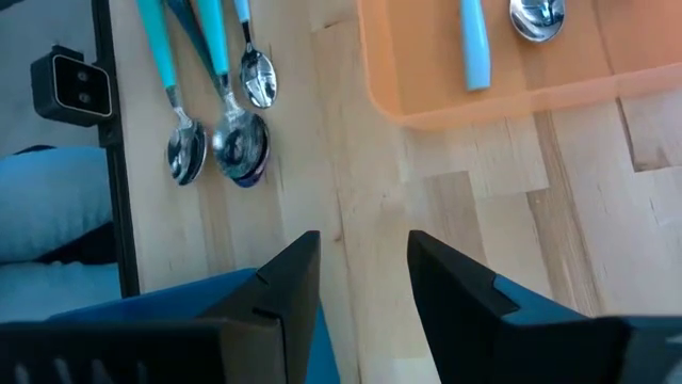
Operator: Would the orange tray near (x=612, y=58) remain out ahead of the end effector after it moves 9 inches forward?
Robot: No.
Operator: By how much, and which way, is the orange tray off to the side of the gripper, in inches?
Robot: Right: 5.9 inches.
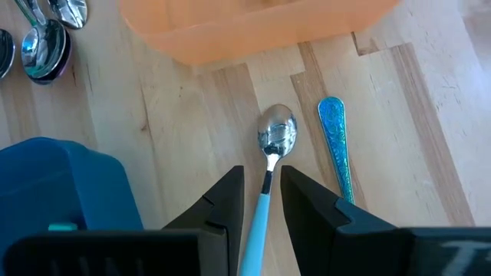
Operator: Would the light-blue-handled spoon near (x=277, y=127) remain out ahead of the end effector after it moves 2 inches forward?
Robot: Yes.
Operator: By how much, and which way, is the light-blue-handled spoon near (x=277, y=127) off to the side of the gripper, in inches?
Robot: Right: 0.6 inches.
